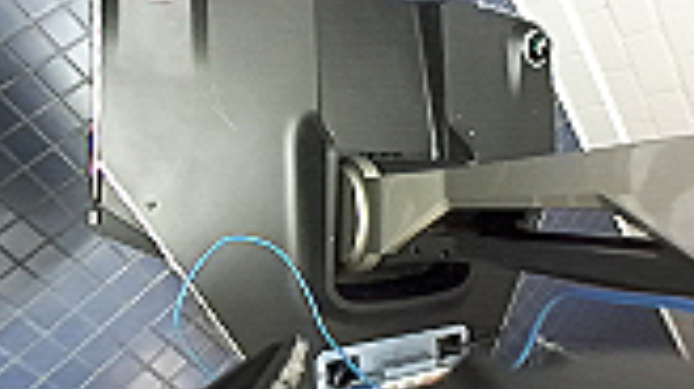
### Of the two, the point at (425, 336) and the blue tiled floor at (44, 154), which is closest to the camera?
The point at (425, 336)

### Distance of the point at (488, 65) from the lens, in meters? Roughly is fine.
0.57 m

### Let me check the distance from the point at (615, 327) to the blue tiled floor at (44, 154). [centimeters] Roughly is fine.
163 cm

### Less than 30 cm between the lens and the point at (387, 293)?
No

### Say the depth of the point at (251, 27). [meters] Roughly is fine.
0.42 m

